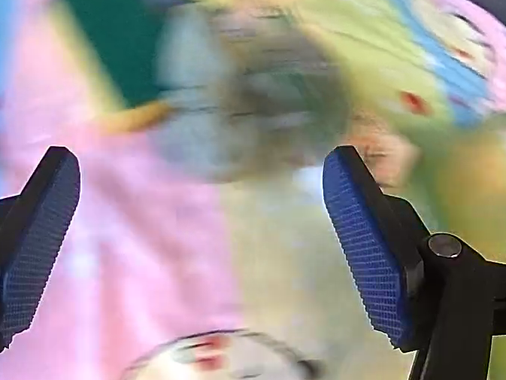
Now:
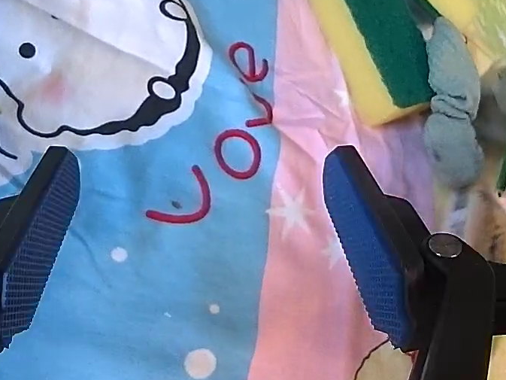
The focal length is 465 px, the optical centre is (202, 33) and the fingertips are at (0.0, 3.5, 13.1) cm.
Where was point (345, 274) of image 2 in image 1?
[90, 286]
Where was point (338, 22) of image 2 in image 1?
[74, 41]
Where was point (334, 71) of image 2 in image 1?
[75, 89]
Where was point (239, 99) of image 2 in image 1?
out of view
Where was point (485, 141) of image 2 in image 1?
[260, 124]
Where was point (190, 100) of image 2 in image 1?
out of view
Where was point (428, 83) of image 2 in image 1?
[156, 80]
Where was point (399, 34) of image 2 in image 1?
[130, 37]
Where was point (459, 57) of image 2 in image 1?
[202, 43]
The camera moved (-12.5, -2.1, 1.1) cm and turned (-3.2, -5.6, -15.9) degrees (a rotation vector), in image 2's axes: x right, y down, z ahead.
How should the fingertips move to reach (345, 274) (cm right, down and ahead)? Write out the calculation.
In image 1: (90, 286)
Lens distortion: too large to triangulate
Depth by eye ~ 18.6 cm
Right of the camera ~ 6.5 cm
Down from the camera ~ 11.1 cm
Offset = (right, down, depth) - fingertips = (6.5, 11.1, 18.6) - (0.0, 3.5, 13.1) = (6.5, 7.6, 5.5) cm
Between the fingers? no
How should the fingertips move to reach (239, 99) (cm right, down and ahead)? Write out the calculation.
In image 1: out of view, so can't triangulate
Depth by eye ~ 20.7 cm
Right of the camera = (x - centre x) * depth / focal length = (239 - 202) * 20.7 / 465 = 1.6 cm
Down from the camera = (y - centre y) * depth / focal length = (99 - 33) * 20.7 / 465 = 2.9 cm
Offset = (right, down, depth) - fingertips = (1.6, 2.9, 20.7) - (0.0, 3.5, 13.1) = (1.6, -0.6, 7.6) cm
Between the fingers? no
